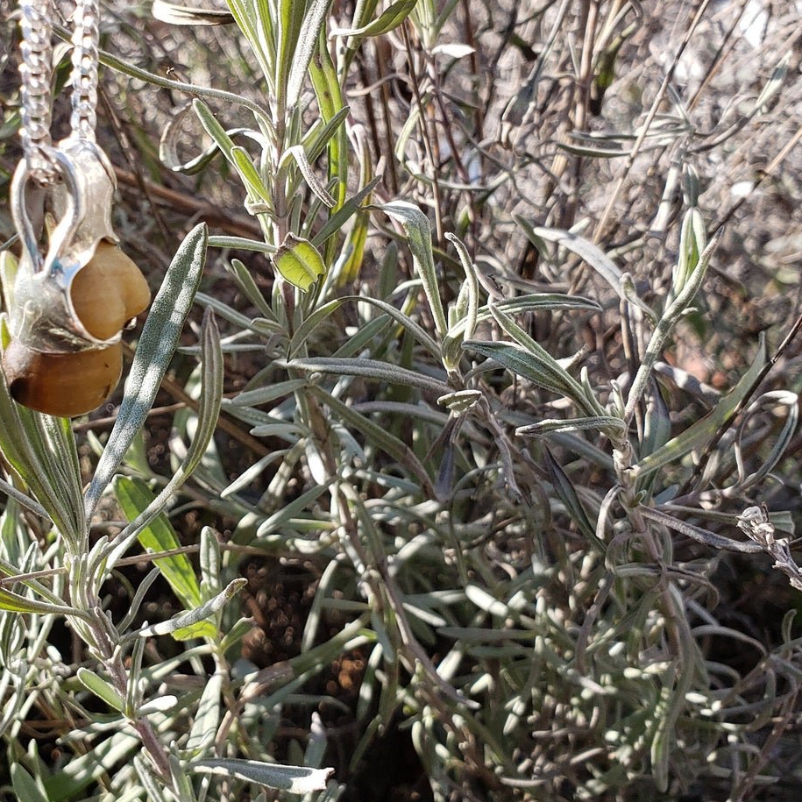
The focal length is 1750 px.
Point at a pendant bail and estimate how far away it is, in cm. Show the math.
Location: (64, 246)
Endpoints: (41, 350), (74, 135)
Span in the image = sqrt((74 - 41)**2 + (350 - 135)**2) = 218 px
Physical span ~ 2.2 cm
Distance from the camera = focal length * physical span / span in the image = 1750 * 2.2 / 218 = 17.7 cm
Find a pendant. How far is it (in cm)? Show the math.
Location: (67, 283)
Endpoints: (64, 415), (69, 136)
Span in the image = sqrt((69 - 64)**2 + (415 - 136)**2) = 279 px
Physical span ~ 2.9 cm
Distance from the camera = focal length * physical span / span in the image = 1750 * 2.9 / 279 = 18.2 cm
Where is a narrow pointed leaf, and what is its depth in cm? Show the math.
Location: (152, 357)
Endpoints: (87, 519), (203, 227)
Span in the image = sqrt((203 - 87)**2 + (519 - 227)**2) = 314 px
Physical span ~ 3.8 cm
Distance from the camera = focal length * physical span / span in the image = 1750 * 3.8 / 314 = 21.2 cm
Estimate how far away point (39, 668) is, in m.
0.266
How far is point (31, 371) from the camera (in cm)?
18.0
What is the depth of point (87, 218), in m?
0.183
